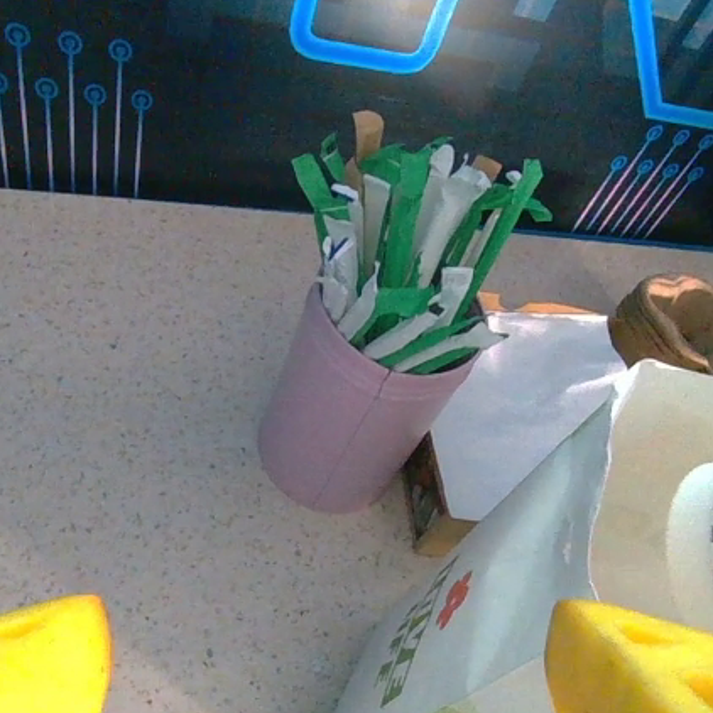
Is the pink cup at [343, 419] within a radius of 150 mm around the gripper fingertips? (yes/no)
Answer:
No.
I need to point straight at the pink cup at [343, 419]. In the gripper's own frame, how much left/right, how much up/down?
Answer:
Right by 9 mm / down by 111 mm.
